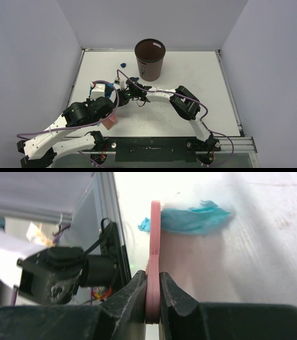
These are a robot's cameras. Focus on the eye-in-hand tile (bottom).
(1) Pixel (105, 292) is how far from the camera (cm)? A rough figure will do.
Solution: 36
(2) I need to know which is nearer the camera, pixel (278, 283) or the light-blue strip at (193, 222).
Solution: pixel (278, 283)
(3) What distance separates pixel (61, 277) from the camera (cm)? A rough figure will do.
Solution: 27
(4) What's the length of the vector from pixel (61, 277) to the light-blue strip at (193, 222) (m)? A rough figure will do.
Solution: 0.20
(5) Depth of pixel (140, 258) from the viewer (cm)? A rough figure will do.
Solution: 31
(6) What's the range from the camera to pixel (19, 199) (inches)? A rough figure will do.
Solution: 21
